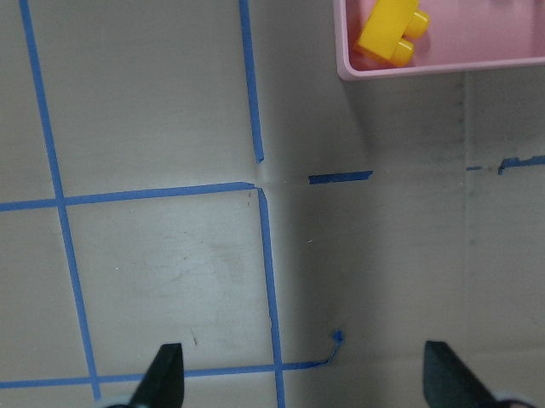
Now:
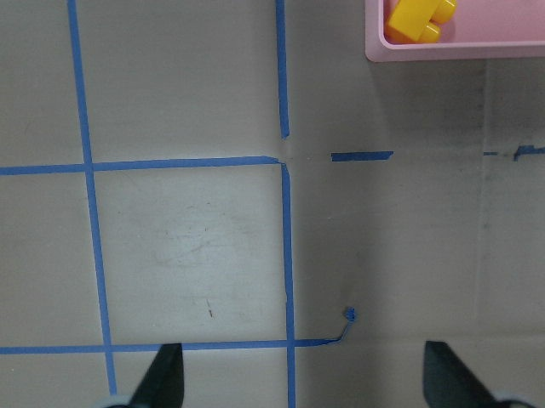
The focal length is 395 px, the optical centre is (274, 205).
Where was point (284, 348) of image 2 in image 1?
[272, 373]
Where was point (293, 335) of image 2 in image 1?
[280, 359]
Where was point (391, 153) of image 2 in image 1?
[370, 173]
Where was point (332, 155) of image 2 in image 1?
[310, 177]
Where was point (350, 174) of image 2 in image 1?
[329, 196]
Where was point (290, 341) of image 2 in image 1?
[278, 365]
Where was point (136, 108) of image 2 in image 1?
[105, 139]
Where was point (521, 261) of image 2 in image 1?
[509, 276]
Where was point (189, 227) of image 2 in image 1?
[167, 257]
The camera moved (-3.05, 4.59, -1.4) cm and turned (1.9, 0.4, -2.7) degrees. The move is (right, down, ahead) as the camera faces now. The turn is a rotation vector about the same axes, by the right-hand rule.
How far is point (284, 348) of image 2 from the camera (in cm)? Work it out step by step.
In image 1: (272, 373)
Lens distortion: small
With the camera's turn undone = (272, 373) rotated by (-1.9, -0.4, 2.7) degrees = (261, 388)
Shift in y = 388 - 348 = 40 px
Pixels from centre = 388 - 205 = 183 px
Depth = (focal length × move down - pixels from centre × move ahead) / shift = (395 × 4.59 - 183 × (-1.4)) / 40 = (1813.05 - (-256.2)) / 40 = 2069.25 / 40 = 51.7 cm
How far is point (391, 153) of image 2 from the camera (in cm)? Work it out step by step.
In image 1: (370, 173)
Lens distortion: small
With the camera's turn undone = (370, 173) rotated by (-1.9, -0.4, 2.7) degrees = (368, 191)
Shift in y = 191 - 153 = 38 px
Pixels from centre = 191 - 205 = -14 px
Depth = (focal length × move down - pixels from centre × move ahead) / shift = (395 × 4.59 - (-14) × (-1.4)) / 38 = (1813.05 - 19.6) / 38 = 1793.45 / 38 = 47.2 cm
